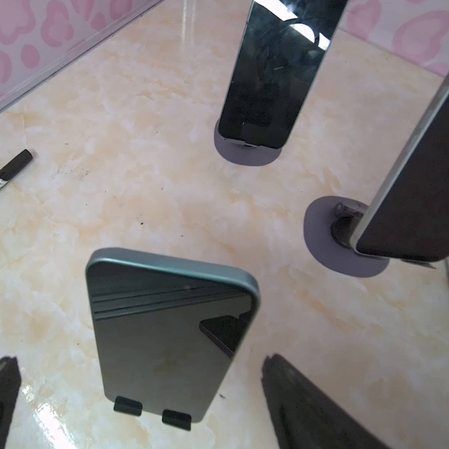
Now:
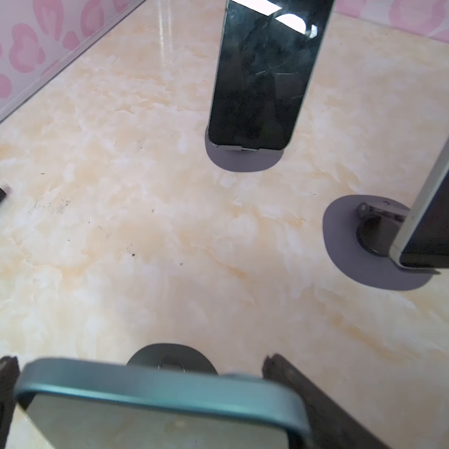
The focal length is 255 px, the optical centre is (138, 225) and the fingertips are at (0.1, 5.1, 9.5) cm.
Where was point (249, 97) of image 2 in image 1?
[257, 99]
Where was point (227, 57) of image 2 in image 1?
[244, 60]
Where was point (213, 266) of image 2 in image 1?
[208, 240]
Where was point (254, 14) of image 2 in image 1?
[273, 23]
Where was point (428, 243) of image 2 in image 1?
[378, 235]
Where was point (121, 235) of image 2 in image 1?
[132, 205]
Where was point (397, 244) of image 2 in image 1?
[356, 234]
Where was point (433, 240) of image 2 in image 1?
[381, 232]
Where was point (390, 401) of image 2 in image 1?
[334, 359]
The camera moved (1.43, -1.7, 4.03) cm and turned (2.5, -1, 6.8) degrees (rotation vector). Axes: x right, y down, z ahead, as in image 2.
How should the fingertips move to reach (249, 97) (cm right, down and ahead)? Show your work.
In image 1: (257, 99)
Lens distortion: small
Without the rotation = (257, 99) rotated by (-2.5, 1, -6.8) degrees = (245, 98)
Disparity in x = 245 - 249 = -4 px, too small to triangulate
Depth ~ 21.0 cm
Right of the camera ~ 9.2 cm
Down from the camera ~ -9.9 cm
From the fingertips = (right, down, depth) - fingertips = (9.2, -9.9, 21.0) - (0.1, 5.1, 9.5) = (9.1, -15.0, 11.5) cm
Would the fingertips close on that exact spot? no
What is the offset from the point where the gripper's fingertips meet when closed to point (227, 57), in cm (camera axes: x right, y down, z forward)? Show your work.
In image 1: (244, 60)
Lens distortion: small
Without the rotation = (244, 60) rotated by (-2.5, 1, -6.8) degrees = (227, 63)
Disparity in y = 63 - 57 = 6 px, too small to triangulate
Depth ~ 20.2 cm
Right of the camera ~ 7.1 cm
Down from the camera ~ -12.5 cm
From the fingertips = (right, down, depth) - fingertips = (7.1, -12.5, 20.2) - (0.1, 5.1, 9.5) = (7.0, -17.6, 10.7) cm
Would the fingertips close on that exact spot? no
